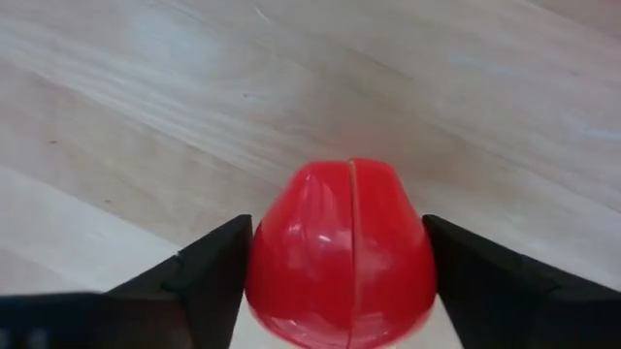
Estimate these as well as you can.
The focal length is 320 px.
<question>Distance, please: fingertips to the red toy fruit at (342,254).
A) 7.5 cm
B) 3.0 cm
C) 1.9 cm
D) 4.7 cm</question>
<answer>B</answer>
